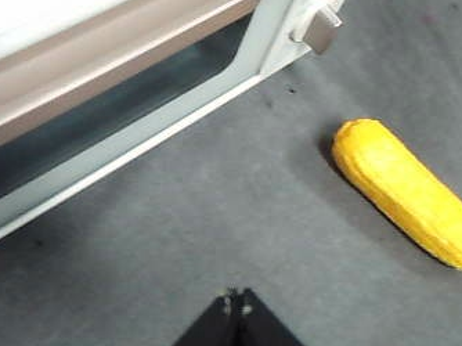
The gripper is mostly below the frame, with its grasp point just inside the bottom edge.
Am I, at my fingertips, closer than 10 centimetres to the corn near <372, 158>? Nope
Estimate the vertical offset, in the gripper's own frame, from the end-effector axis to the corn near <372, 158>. Down: 6.5 centimetres
